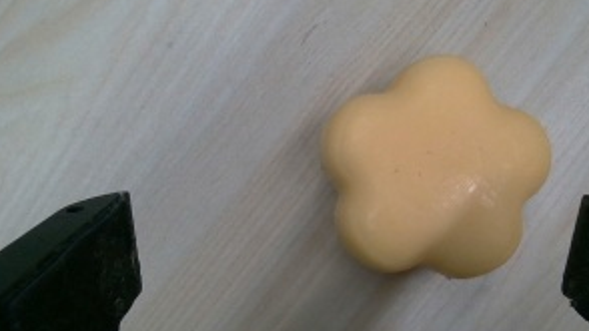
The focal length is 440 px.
Q1. Distance of the flower-shaped soap at 435,155 from the lens? Answer in metres. Leave out the unit.
A1. 0.117

Q2. What does the flower-shaped soap at 435,155 measure across? Answer in metres. Leave out the unit.
A2. 0.061

